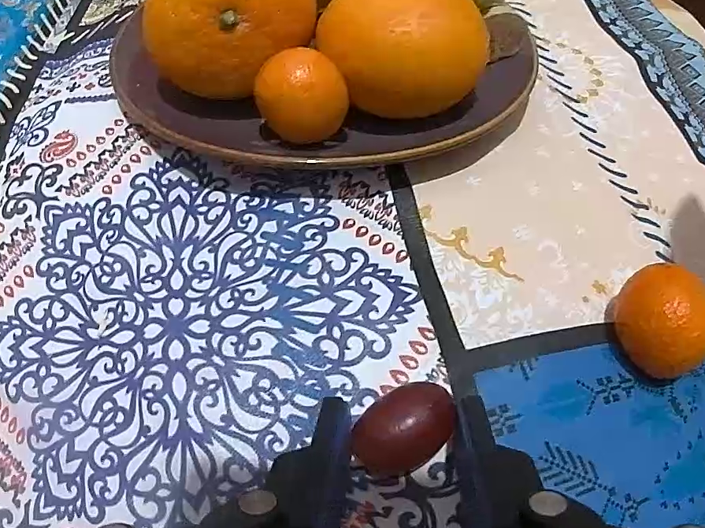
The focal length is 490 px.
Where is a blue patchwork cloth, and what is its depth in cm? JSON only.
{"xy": [184, 317], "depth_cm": 13.3}
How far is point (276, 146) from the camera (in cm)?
15.4
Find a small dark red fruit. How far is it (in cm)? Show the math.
Position in the image: (402, 427)
Edges: (362, 468), (446, 389)
Size in the image = sqrt((446 - 362)^2 + (468 - 389)^2) = 115 px
Physical size ≈ 2.9 cm
Distance from the camera = focal length * physical size / size in the image = 490 * 2.9 / 115 = 12.4 cm
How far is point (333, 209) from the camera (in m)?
0.161
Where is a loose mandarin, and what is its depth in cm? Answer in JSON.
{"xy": [666, 319], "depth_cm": 13.1}
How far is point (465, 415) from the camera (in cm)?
11.0
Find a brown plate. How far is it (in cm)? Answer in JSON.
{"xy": [483, 119], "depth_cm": 17.1}
